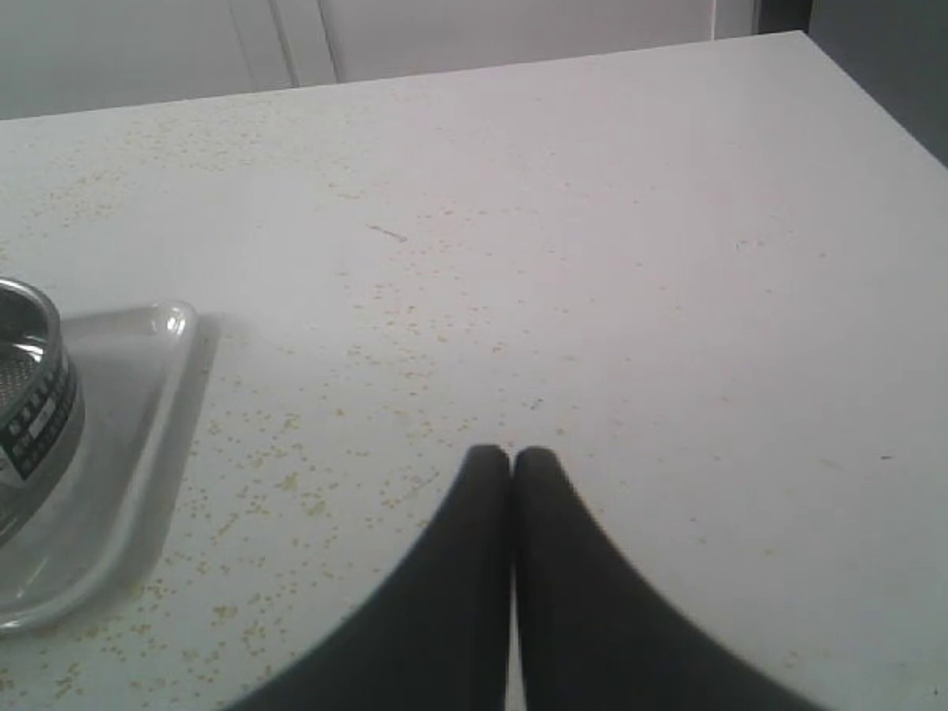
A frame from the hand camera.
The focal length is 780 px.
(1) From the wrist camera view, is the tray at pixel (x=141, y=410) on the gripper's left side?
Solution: yes
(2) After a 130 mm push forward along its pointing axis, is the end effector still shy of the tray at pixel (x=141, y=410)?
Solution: yes
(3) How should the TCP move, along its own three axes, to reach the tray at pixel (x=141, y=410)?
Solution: left 176 mm / down 108 mm / forward 246 mm
